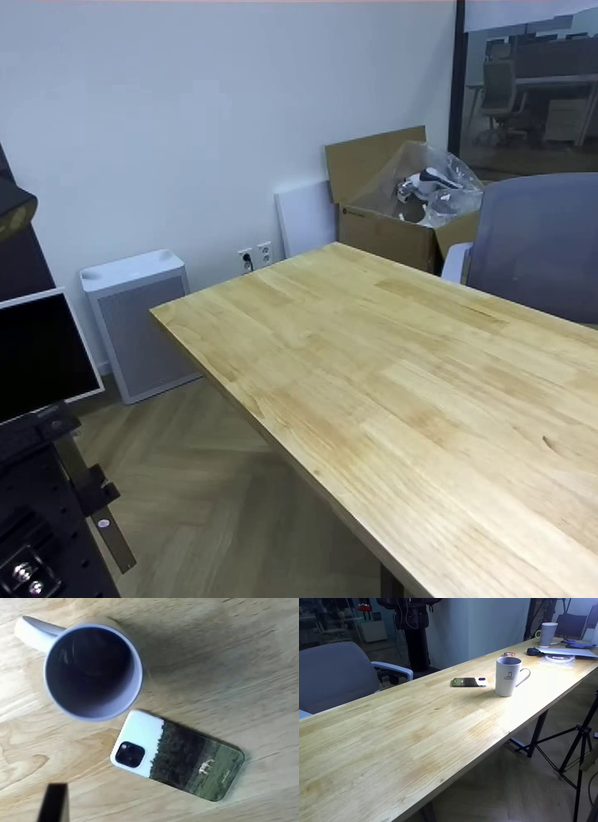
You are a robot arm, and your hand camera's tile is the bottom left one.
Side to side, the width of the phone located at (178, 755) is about 7.6 centimetres.
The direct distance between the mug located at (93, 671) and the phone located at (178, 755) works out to 14.0 centimetres.
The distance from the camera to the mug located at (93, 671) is 51.4 centimetres.
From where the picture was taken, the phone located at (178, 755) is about 54.6 centimetres away.
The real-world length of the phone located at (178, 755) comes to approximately 15.1 centimetres.
